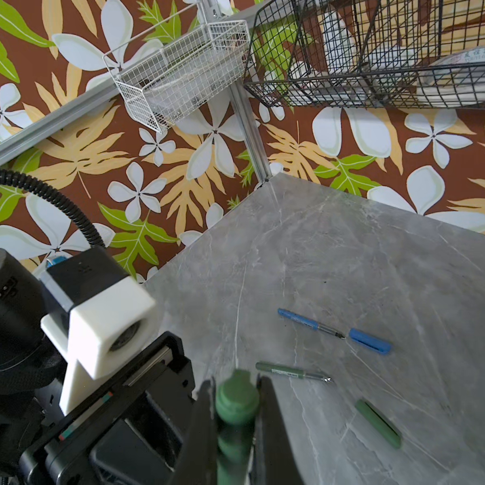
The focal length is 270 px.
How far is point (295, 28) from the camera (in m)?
0.502
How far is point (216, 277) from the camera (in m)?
0.649
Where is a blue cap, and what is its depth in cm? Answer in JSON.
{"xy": [369, 341], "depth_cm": 40.8}
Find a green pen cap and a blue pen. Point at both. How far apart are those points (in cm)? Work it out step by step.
Green pen cap: pixel (237, 399), depth ≈ 7.5 cm
Blue pen: pixel (306, 322), depth ≈ 47.2 cm
Offset across the image ≈ 16.3 cm
Depth offset = 47.2 − 7.5 = 39.7 cm
Distance = √(offset across the image² + depth offset²) = √(16.3² + 39.7²) = 42.9 cm
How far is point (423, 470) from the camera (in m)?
0.304
